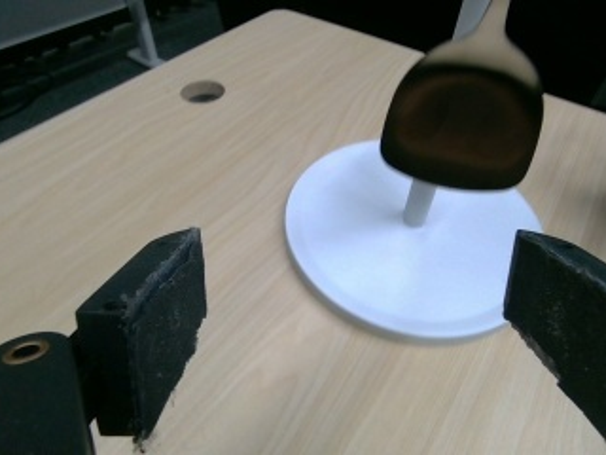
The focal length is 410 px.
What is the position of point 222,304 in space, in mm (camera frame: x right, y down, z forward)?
(-55, 53, 285)

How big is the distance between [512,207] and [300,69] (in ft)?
1.031

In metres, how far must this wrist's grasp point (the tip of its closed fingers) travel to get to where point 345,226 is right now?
0.214

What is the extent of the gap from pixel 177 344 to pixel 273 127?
1.235 feet

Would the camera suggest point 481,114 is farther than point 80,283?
No

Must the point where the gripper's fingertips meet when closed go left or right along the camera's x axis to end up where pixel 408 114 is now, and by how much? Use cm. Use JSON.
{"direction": "right", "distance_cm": 4.4}

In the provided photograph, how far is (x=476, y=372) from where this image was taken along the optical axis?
0.846 ft

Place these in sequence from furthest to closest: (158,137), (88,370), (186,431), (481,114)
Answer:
(158,137) > (186,431) > (481,114) > (88,370)

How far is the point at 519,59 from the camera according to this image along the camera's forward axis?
0.195 meters

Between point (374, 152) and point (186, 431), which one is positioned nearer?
point (186, 431)

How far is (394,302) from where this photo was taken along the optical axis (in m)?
0.279

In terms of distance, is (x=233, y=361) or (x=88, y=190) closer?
(x=233, y=361)

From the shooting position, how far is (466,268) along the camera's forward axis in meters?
0.300

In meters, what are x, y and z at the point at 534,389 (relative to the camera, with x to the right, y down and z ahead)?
(0.146, 0.102, 0.251)

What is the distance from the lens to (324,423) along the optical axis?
9.33 inches

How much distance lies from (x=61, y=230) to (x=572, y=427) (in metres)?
0.388

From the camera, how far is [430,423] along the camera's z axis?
238 mm

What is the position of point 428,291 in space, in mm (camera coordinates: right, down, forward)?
(89, 45, 287)

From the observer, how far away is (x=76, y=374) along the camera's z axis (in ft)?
0.192

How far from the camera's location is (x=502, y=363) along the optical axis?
0.262 m

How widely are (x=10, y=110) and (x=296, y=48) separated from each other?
1632 mm

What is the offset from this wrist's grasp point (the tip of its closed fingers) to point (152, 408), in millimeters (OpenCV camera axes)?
(-41, 24, -41)

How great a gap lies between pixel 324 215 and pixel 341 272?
0.190 ft

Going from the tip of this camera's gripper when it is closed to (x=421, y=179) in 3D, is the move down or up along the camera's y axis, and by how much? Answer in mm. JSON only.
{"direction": "up", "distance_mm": 37}

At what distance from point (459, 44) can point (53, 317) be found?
0.993ft

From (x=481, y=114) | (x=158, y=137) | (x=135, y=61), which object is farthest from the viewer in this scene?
(x=135, y=61)

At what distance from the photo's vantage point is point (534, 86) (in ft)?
0.647
